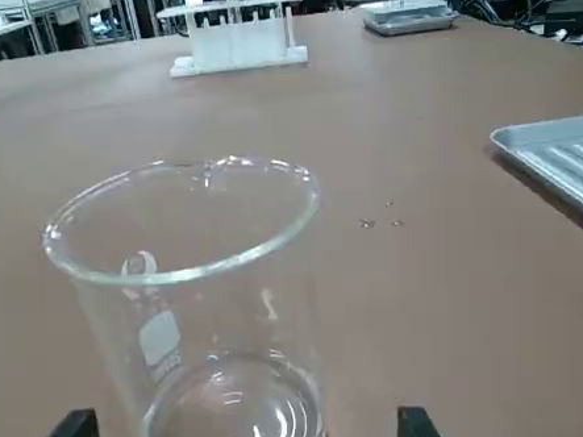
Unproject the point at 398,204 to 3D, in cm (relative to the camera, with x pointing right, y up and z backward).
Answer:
(7.2, 0.9, -34.7)

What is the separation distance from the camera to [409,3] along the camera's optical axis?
1004 mm

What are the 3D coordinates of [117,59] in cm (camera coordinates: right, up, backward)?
(-36.4, 33.2, -106.3)

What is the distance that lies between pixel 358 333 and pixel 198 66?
67.8cm

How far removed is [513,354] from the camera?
21.4 cm

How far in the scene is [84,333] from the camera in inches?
10.12

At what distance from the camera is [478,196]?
344 millimetres

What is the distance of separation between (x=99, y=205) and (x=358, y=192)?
235mm

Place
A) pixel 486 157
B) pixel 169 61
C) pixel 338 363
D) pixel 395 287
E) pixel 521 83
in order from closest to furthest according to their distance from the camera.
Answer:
pixel 338 363 < pixel 395 287 < pixel 486 157 < pixel 521 83 < pixel 169 61

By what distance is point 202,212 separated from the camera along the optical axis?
0.183 metres

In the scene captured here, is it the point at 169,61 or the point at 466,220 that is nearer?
the point at 466,220

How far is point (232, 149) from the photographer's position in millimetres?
485

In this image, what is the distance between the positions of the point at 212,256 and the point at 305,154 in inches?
10.96

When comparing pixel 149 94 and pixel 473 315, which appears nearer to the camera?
pixel 473 315

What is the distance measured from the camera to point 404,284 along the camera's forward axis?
26.6 cm

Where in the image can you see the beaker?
[194,349]

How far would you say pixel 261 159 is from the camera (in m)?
0.453

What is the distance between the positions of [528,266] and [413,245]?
0.062 m
